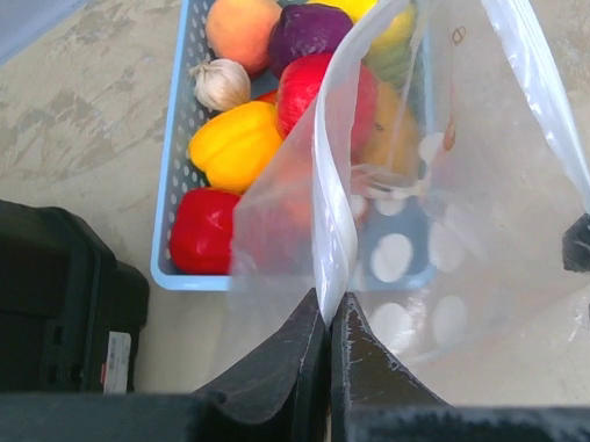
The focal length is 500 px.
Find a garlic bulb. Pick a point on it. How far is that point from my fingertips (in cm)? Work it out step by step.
Where the fingertips would meet: pixel (334, 298), depth ~ 14.8 cm
Garlic bulb: pixel (221, 82), depth ~ 41.4 cm
Forward = object depth - fingertip depth = 41.4 - 14.8 = 26.6 cm
Right of the fingertips ~ -10.7 cm
Down from the fingertips ~ -13.4 cm
Total distance = sqrt(forward**2 + right**2 + down**2) = sqrt(26.6**2 + (-10.7)**2 + (-13.4)**2) = 31.6 cm
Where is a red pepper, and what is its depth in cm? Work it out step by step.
Pixel: (203, 229)
Opposite edges: (196, 274), (209, 188)
Size in pixels = sqrt((209 - 196)**2 + (274 - 188)**2) = 87 px
Physical size ~ 6.5 cm
Distance = focal length * physical size / size in pixels = 500 * 6.5 / 87 = 37.4 cm
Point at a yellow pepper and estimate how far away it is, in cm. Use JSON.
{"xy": [235, 144], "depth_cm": 40.0}
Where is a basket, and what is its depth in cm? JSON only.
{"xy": [172, 167], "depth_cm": 39.6}
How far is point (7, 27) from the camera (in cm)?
53.0
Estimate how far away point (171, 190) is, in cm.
39.2
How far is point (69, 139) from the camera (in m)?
0.502
